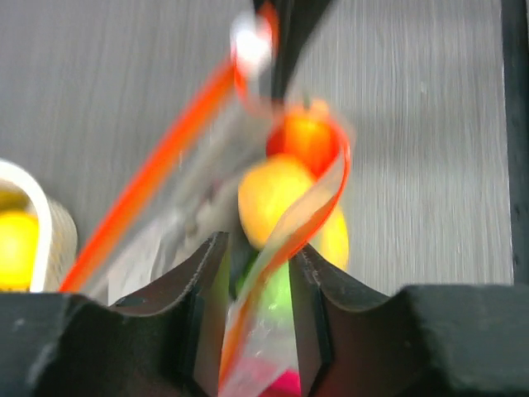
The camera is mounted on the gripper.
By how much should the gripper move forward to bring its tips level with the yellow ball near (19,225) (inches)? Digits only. 4.0
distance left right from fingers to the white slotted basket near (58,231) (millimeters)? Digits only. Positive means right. -201
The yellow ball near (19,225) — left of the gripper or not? Yes.
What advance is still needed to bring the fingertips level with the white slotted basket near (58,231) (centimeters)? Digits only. 10.0
